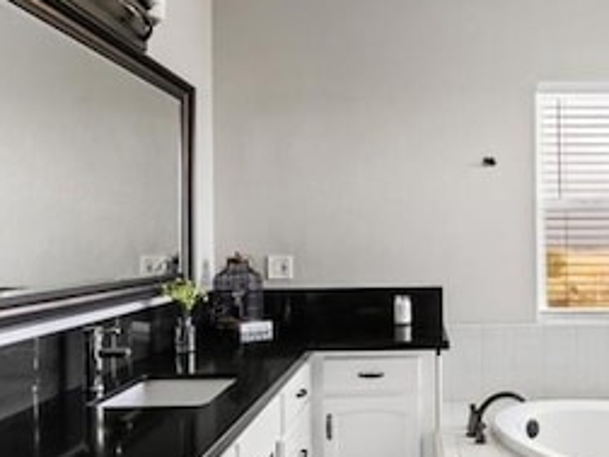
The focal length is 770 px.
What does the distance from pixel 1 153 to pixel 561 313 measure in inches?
102

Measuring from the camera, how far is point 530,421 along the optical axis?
10.4ft

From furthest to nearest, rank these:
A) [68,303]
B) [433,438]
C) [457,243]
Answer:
[457,243] → [433,438] → [68,303]

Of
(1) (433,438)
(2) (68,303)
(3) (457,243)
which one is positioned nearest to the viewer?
(2) (68,303)

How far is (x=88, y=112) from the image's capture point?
2418mm

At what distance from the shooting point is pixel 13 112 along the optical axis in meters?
1.99

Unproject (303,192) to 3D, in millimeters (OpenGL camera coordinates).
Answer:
(12, 173, -3736)

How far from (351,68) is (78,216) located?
176 cm

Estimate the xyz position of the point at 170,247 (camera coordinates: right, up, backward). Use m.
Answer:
(-0.50, -0.07, -3.17)

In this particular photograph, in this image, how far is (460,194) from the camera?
142 inches

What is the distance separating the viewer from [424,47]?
364cm

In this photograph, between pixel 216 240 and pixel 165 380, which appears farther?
pixel 216 240

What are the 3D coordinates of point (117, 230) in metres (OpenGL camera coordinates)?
(-0.58, -0.01, -2.65)

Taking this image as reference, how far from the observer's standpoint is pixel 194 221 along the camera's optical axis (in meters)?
3.47

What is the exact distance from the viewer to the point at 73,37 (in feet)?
7.50

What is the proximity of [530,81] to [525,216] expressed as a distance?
65cm

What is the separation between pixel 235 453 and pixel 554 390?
2116 millimetres

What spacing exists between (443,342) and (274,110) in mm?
1407

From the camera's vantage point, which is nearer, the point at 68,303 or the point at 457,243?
the point at 68,303

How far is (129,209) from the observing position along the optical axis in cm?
276

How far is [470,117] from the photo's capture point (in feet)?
11.8

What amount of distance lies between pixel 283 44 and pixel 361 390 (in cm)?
168

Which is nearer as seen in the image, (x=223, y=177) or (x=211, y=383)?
(x=211, y=383)
